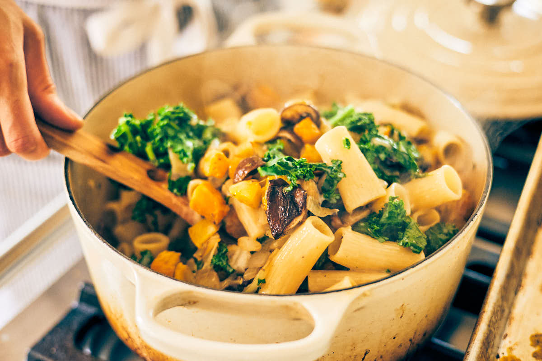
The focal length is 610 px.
what depth is the roasted butternut squash cube at column 208, row 203 at
a: 0.139 m
b: 0.345 m
c: 0.089 m
d: 0.219 m

b: 0.345 m

How far is the roasted butternut squash cube at column 208, row 203 located from the wooden spoon at column 117, row 166?
a: 0.060 m
b: 0.036 m

a: 0.060 m

What depth does the camera see the pasta tube at column 369, row 252 at?
a: 0.111 m
b: 0.190 m
c: 0.065 m
d: 0.327 m

d: 0.327 m

distance the pasta tube at column 369, row 252 and the sliced mushroom at column 283, row 205
a: 0.053 m
b: 0.100 m

a: 0.053 m

Give the depth of the wooden spoon relative to the camera.
a: 0.357 m
b: 0.576 m

a: 0.357 m

What distance separates the sliced mushroom at column 283, row 205 from the camera?
a: 0.318 m
b: 0.829 m
c: 0.197 m
d: 0.514 m

a: 0.318 m

i need the depth for the spot at column 365, row 90
a: 0.670 m
b: 0.450 m

b: 0.450 m

Range to the spot at column 176, row 73?
a: 0.129 m
b: 0.288 m
c: 0.431 m
d: 0.193 m

c: 0.431 m

